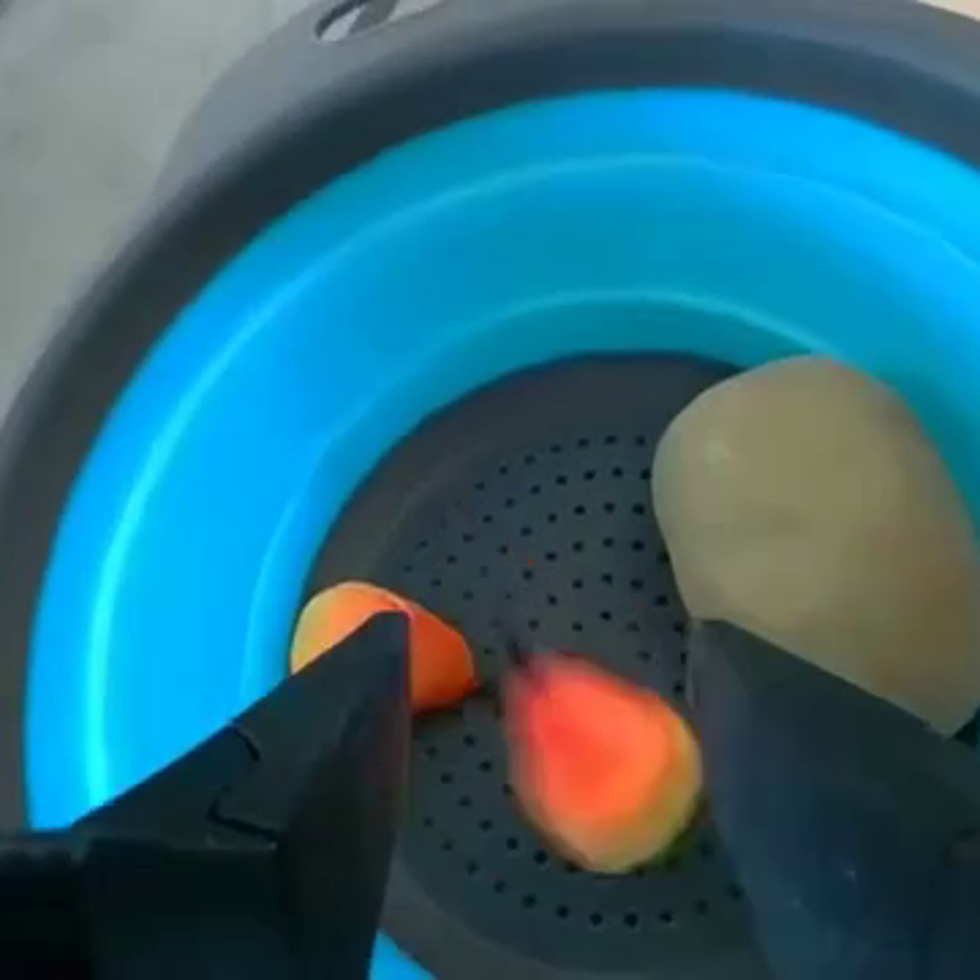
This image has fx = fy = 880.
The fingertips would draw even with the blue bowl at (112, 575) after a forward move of 2.0 inches.
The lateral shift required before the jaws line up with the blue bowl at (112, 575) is 3.0 inches left.
